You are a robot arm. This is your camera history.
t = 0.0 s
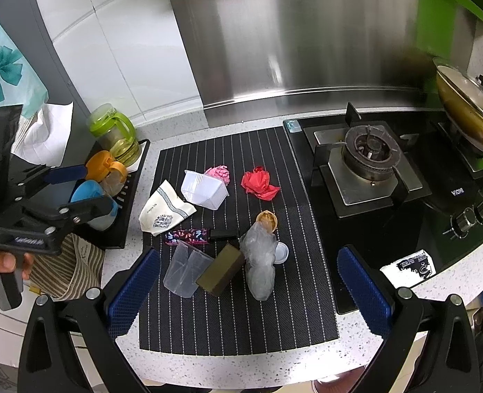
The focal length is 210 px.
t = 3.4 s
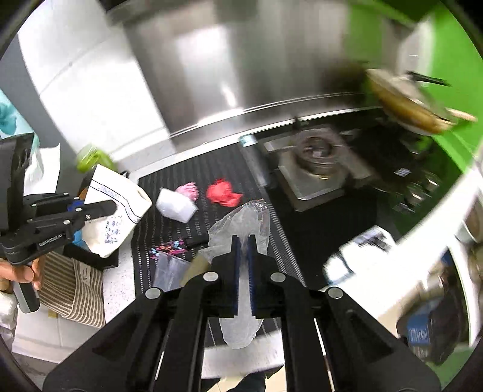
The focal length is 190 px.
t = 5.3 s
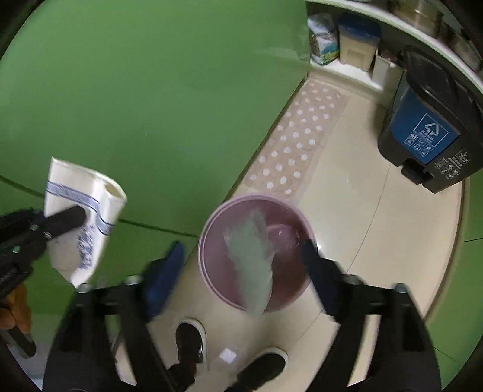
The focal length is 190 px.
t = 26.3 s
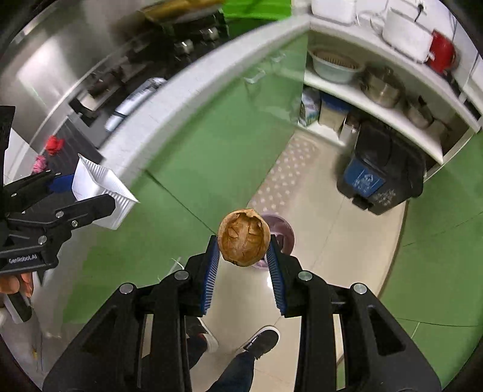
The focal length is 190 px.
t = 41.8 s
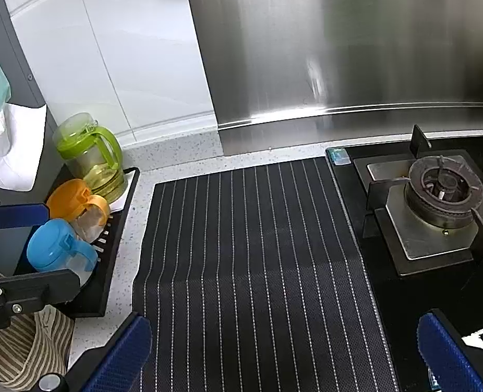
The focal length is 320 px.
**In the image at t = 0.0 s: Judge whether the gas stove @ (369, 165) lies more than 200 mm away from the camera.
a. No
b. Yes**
b.

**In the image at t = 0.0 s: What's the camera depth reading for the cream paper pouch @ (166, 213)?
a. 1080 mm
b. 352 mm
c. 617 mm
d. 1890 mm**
b.

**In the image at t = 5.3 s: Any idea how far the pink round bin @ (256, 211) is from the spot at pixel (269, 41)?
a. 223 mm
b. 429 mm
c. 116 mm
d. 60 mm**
b.

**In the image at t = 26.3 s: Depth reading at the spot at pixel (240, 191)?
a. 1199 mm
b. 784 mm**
b.

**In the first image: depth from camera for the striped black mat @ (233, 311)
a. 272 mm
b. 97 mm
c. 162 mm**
a.

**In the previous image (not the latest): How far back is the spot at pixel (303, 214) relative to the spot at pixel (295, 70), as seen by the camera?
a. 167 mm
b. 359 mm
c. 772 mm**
b.

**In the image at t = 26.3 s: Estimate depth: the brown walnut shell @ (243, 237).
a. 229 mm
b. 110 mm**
b.

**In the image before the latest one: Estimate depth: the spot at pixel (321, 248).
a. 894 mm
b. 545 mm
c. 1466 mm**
a.

